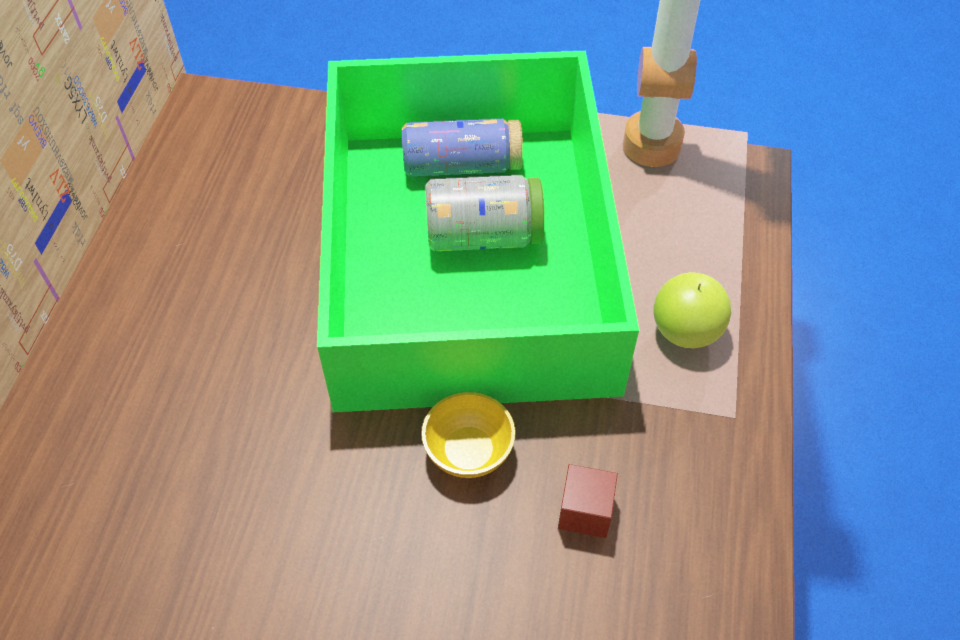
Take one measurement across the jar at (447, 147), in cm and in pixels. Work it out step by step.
Actual size: about 13.9 cm
Edge pixels: (403, 149), (522, 144)
Size in the image = sqrt((522 - 403)^2 + (149 - 144)^2) = 119 px
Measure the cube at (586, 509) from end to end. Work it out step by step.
Actual size: about 6.1 cm
Edge pixels: (582, 533), (593, 469)
Size in the image = sqrt((593 - 582)^2 + (533 - 469)^2) = 65 px
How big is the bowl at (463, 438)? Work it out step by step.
Actual size: about 8.7 cm
Edge pixels: (437, 465), (499, 403)
Size in the image = sqrt((499 - 437)^2 + (465 - 403)^2) = 88 px
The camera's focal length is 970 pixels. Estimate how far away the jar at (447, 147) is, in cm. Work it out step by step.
Depth = focal length * actual size / size in the image = 970 * 13.9 / 119 = 113.3 cm
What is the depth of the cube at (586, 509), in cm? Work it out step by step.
Depth = focal length * actual size / size in the image = 970 * 6.1 / 65 = 91.0 cm
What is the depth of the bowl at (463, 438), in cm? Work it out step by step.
Depth = focal length * actual size / size in the image = 970 * 8.7 / 88 = 95.9 cm
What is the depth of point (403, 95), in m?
1.166
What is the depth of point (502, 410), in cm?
95.9
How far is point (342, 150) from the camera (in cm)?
113.9
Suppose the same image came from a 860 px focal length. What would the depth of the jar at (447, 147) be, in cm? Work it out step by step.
Depth = focal length * actual size / size in the image = 860 * 13.9 / 119 = 100.5 cm
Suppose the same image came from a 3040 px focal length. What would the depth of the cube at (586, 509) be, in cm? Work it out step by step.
Depth = focal length * actual size / size in the image = 3040 * 6.1 / 65 = 285.3 cm
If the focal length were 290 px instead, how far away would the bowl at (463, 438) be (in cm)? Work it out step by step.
Depth = focal length * actual size / size in the image = 290 * 8.7 / 88 = 28.7 cm
